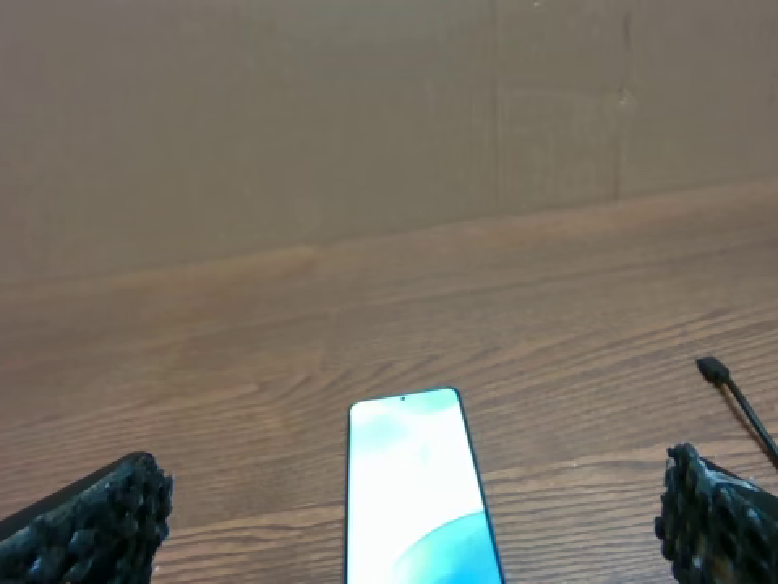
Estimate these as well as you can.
Compute the depth of the phone at (420, 529) in camera coordinates. Tell me briefly.
Around 267 mm.

In which direction and by how much should the end effector translate sideways to align with the phone at (420, 529)? Tell me briefly.
Maybe 1 mm right.

What's the image-vertical offset of the phone at (420, 529) from the gripper's line in the wrist camera? Answer in a sentence.
I'd say 153 mm down.

